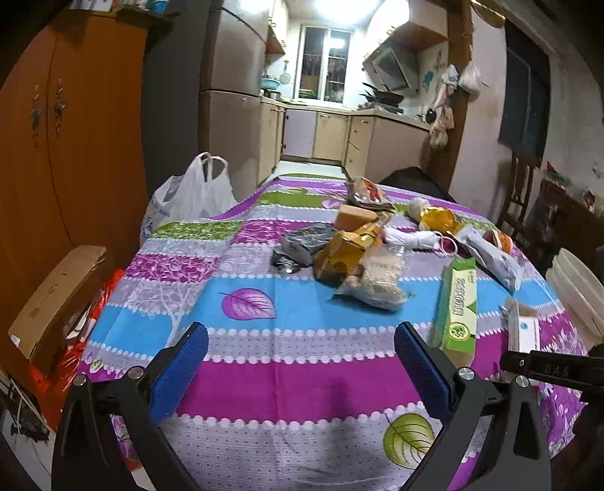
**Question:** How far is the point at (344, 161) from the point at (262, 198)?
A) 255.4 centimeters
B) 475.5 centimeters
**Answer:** A)

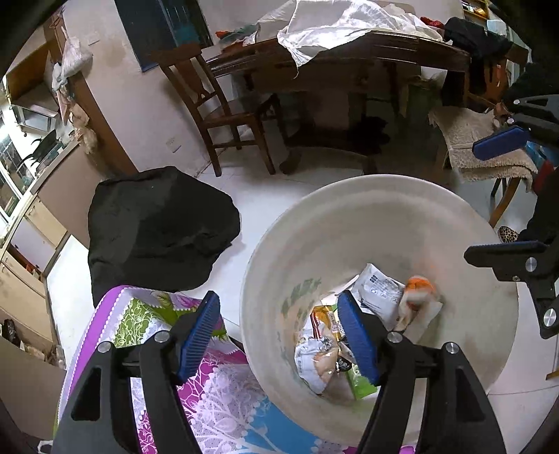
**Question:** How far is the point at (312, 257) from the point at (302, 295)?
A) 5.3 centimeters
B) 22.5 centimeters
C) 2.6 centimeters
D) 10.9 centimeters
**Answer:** A)

